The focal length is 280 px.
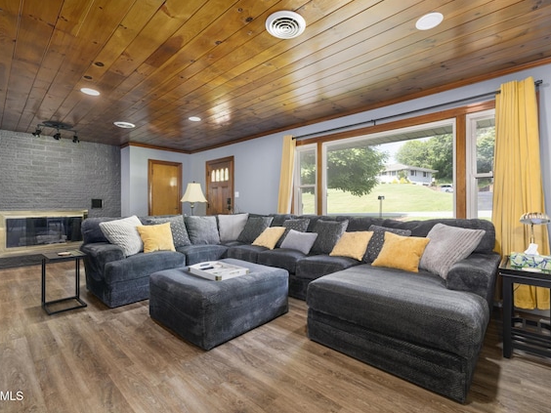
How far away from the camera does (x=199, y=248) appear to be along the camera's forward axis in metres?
3.92

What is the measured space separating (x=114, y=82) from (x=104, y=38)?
90 centimetres

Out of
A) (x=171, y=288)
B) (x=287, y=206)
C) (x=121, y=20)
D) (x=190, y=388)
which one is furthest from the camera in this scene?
(x=287, y=206)

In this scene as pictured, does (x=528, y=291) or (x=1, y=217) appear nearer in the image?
(x=528, y=291)

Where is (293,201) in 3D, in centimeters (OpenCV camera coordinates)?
(32, -8, 486)

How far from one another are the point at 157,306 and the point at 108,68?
2272mm

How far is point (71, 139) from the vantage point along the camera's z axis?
571 centimetres

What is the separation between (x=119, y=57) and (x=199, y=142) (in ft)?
11.6

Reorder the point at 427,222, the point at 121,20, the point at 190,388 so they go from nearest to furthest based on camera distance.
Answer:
the point at 190,388, the point at 121,20, the point at 427,222

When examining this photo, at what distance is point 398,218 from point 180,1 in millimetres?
3490

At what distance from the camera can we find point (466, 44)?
229cm

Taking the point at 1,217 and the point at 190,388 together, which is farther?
the point at 1,217

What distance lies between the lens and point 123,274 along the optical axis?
10.1ft

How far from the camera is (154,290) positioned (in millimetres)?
2594

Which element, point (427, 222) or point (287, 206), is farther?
point (287, 206)

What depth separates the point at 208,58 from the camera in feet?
8.31

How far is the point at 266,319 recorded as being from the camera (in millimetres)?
2521

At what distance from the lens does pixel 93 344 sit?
2.22 meters

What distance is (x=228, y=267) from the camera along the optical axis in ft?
8.68

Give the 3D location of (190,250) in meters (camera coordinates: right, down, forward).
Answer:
(-1.13, 0.59, 3.80)

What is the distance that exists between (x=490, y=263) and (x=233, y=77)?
114 inches

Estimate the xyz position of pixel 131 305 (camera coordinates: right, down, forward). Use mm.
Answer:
(-1552, 1068, 3086)

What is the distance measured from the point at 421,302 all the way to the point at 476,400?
0.56 m
